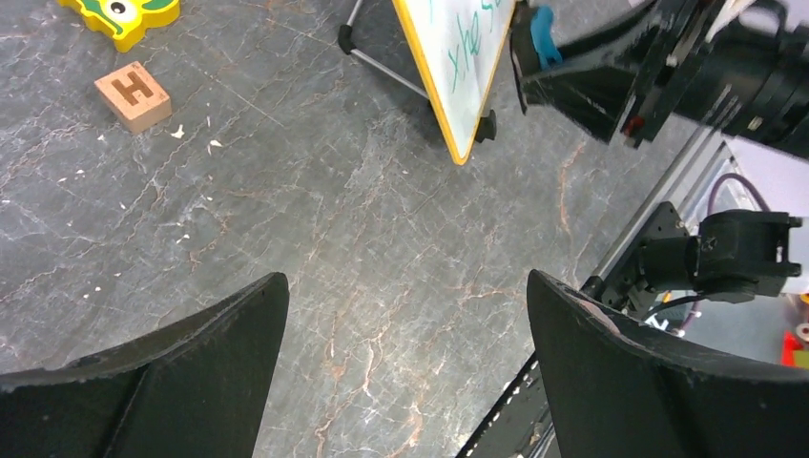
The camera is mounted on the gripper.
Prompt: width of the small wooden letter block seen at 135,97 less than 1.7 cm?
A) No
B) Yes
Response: A)

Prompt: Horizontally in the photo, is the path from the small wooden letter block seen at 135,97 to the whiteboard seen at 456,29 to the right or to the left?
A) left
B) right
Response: B)

